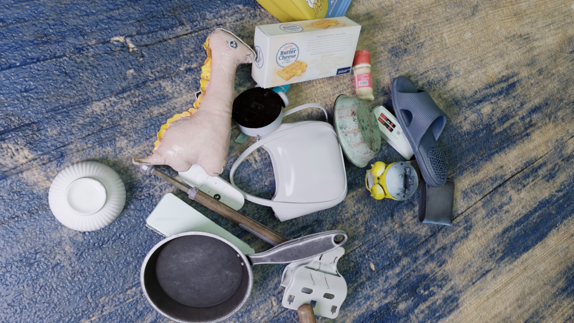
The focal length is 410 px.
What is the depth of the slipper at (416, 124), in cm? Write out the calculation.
Opposite edges: (400, 75), (446, 181)
Real size across the line of sight: about 25.4 cm
Apparent size = sqrt((446 - 400)^2 + (181 - 75)^2) = 116 px
Distance from the camera = focal length * real size / apparent size = 410 * 25.4 / 116 = 89.8 cm
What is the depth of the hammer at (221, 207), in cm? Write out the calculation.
Opposite edges: (144, 165), (281, 243)
Real size across the line of sight: about 28.0 cm
Apparent size = sqrt((281 - 144)^2 + (243 - 165)^2) = 158 px
Distance from the camera = focal length * real size / apparent size = 410 * 28.0 / 158 = 72.7 cm
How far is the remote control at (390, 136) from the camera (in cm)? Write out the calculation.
Opposite edges: (378, 106), (406, 159)
Real size across the line of sight: about 13.7 cm
Apparent size = sqrt((406 - 378)^2 + (159 - 106)^2) = 60 px
Distance from the camera = focal length * real size / apparent size = 410 * 13.7 / 60 = 93.6 cm
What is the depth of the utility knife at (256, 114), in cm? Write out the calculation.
Opposite edges: (232, 104), (288, 104)
Real size across the line of sight: about 11.0 cm
Apparent size = 288 - 232 = 56 px
Distance from the camera = focal length * real size / apparent size = 410 * 11.0 / 56 = 80.5 cm
